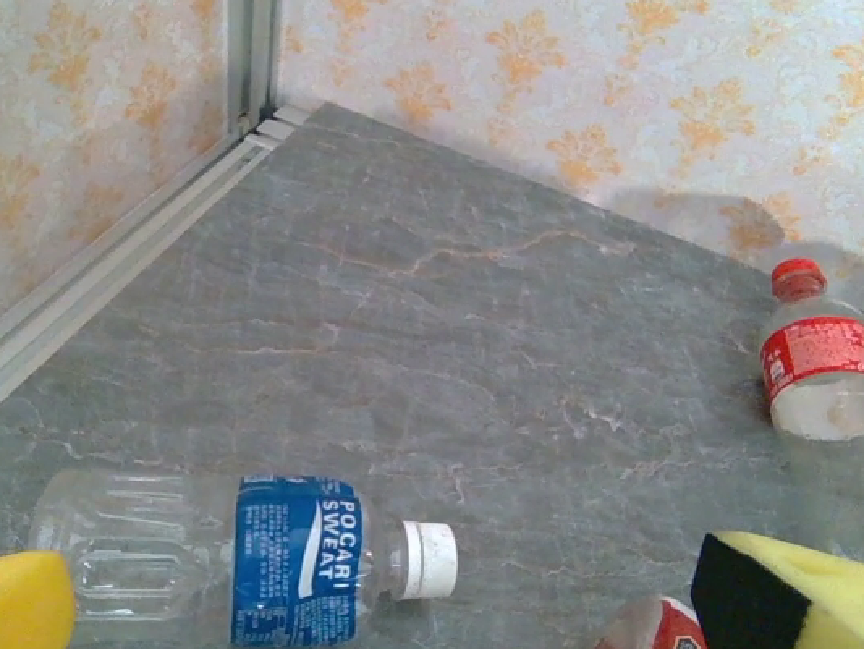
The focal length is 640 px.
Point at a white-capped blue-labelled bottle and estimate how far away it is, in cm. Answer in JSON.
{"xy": [253, 560], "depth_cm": 22.7}
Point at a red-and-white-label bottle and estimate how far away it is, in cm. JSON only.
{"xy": [824, 363], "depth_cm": 35.8}
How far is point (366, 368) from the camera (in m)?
0.37
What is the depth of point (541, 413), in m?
0.37
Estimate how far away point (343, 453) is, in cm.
33.1
